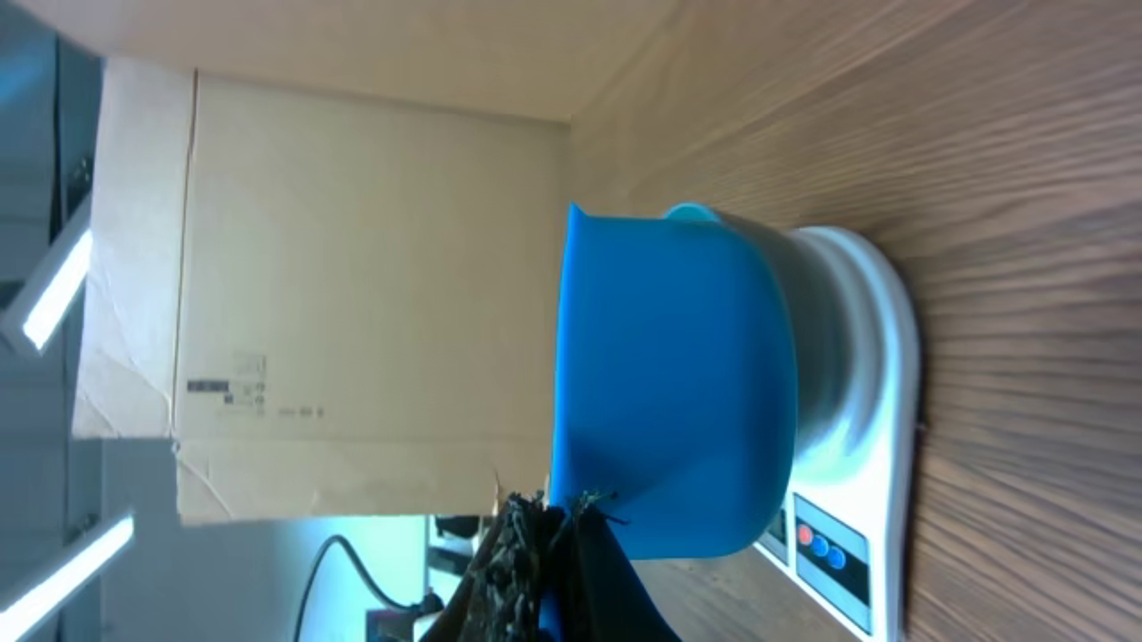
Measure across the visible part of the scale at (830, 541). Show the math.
Real size ≈ 21.1 cm
Opposite edges: (827, 610), (853, 235)
Size in pixels = √((853 − 827)² + (610 − 235)²) = 376 px
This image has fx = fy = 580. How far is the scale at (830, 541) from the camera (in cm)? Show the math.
Depth = focal length × real size ÷ size in pixels = 580 × 21.1 ÷ 376 = 32.5 cm
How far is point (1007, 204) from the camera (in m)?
0.25
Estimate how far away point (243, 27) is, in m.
0.71
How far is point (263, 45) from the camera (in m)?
0.77
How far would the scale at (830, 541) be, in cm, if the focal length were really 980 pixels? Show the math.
Depth = focal length × real size ÷ size in pixels = 980 × 21.1 ÷ 376 = 55.0 cm
